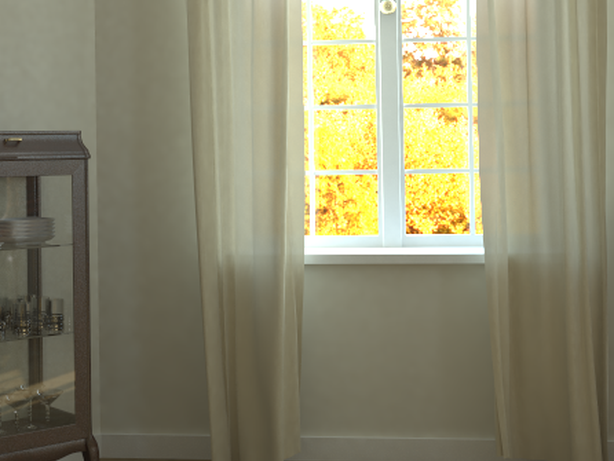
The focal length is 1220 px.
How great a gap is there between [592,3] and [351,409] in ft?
6.32

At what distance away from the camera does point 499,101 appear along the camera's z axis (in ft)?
16.1

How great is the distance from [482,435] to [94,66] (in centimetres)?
223

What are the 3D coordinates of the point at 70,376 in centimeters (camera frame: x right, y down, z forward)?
(-87, 54, 453)

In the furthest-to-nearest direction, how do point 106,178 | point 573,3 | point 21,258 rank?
point 106,178
point 573,3
point 21,258

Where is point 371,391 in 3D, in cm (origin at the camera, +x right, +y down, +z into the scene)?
(26, 66, 518)

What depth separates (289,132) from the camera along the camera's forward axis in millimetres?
4949

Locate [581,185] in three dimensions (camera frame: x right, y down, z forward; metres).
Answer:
(1.07, -0.18, 4.86)

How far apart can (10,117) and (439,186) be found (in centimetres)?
188

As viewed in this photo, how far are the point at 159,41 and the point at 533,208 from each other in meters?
1.69

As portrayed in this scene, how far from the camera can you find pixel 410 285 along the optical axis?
16.8 feet

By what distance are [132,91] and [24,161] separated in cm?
92

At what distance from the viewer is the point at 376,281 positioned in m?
5.14

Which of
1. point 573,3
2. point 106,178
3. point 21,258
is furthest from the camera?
point 106,178

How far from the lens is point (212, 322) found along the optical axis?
4.98 metres

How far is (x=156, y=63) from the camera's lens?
514 cm

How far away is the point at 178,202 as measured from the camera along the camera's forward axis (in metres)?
5.17

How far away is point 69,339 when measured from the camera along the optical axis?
4519mm

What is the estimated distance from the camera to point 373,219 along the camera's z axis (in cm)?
544

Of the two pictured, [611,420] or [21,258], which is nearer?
[21,258]

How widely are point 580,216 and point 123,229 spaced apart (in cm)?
188
